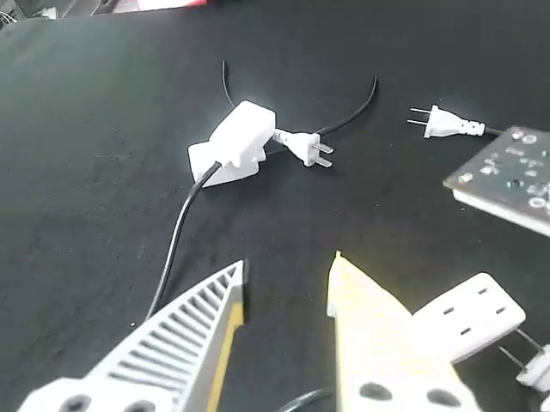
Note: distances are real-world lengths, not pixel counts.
[request] How far is the spot at pixel (309,241) located from the spot at pixel (81,269)?
[reply] 14.4 cm
[request] From this vantage point, how far off is the spot at pixel (309,241)?
[reply] 22.8 cm
[request] Quick one: depth of the spot at pixel (39,169)?
[reply] 29.9 cm
[request] Distance from camera: which is greater, the spot at pixel (166,378) or the spot at pixel (190,202)?
[reply] the spot at pixel (190,202)
[request] what is distance of the spot at pixel (78,71) to the camera
[reply] 36.6 cm
[request] Estimate depth: the spot at pixel (21,311).
[reply] 23.5 cm
[request] what is distance of the spot at pixel (81,269) to the camera
[reply] 24.4 cm
